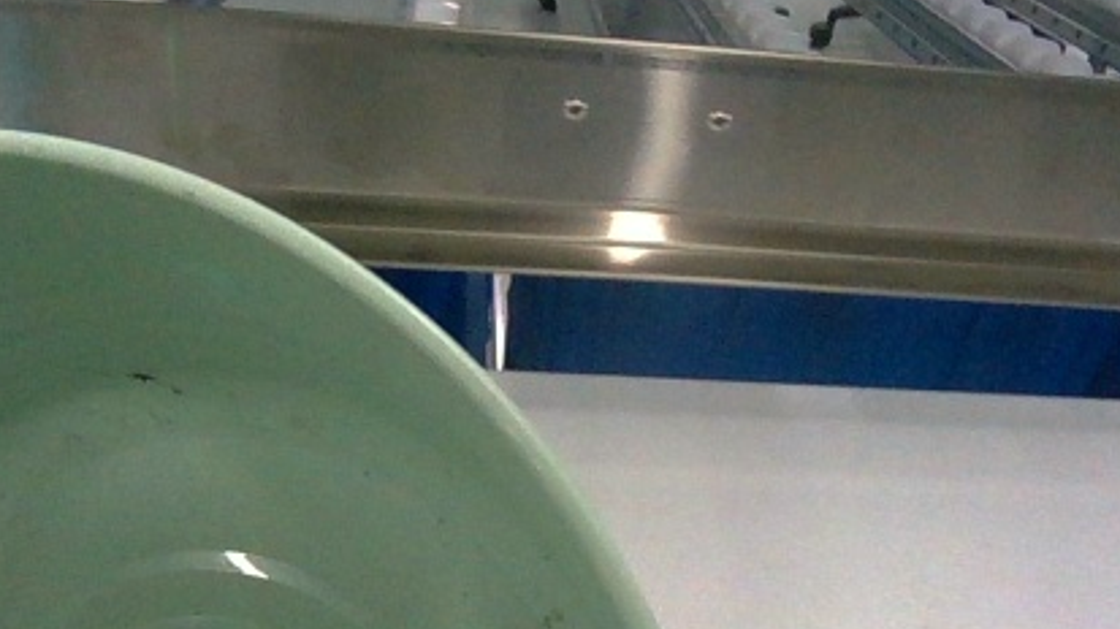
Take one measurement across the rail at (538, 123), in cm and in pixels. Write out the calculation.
Real span ≈ 9.8 cm
Opposite edges: (527, 272), (545, 40)
Span in pixels = √((545 - 527)² + (272 - 40)²) = 233 px
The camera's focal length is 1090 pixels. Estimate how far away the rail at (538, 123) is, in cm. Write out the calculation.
Distance = focal length × real span / span in pixels = 1090 × 9.8 / 233 = 45.8 cm
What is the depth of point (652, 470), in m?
0.524
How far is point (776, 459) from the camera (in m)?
0.541
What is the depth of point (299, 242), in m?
0.068
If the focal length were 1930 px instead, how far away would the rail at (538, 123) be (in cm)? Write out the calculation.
Distance = focal length × real span / span in pixels = 1930 × 9.8 / 233 = 81.2 cm
